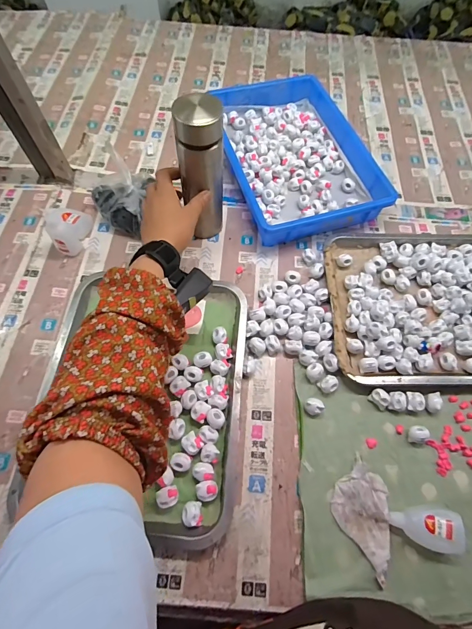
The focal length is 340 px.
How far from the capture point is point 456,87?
78.1cm

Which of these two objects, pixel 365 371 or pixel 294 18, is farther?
pixel 294 18

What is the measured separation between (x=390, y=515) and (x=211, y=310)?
0.353m

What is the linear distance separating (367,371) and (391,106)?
62.0 centimetres

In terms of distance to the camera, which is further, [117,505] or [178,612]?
[178,612]

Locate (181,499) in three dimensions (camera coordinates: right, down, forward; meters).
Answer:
(-0.066, 0.226, 0.416)

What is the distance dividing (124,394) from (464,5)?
1.991 metres

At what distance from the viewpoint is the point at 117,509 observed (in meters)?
0.227

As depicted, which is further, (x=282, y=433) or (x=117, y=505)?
(x=282, y=433)

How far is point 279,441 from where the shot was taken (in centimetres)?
45.5

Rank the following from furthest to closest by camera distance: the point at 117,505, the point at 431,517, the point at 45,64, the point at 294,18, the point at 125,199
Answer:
the point at 294,18
the point at 45,64
the point at 125,199
the point at 431,517
the point at 117,505

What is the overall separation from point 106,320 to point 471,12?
6.219ft

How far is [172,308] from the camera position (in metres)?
0.361

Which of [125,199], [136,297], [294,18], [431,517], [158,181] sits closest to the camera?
[136,297]

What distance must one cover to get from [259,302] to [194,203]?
0.592 feet

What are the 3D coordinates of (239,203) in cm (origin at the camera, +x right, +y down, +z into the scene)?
(0.7, -20.4, 63.0)

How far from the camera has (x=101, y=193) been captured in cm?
58.5

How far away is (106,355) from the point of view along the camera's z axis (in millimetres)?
306

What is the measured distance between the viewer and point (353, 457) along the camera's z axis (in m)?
0.444

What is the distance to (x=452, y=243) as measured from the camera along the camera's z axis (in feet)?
1.924

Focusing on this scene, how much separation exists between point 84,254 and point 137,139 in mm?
293

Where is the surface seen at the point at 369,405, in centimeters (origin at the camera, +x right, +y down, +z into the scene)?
(18.5, 12.7, 47.6)

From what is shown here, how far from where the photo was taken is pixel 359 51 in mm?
841
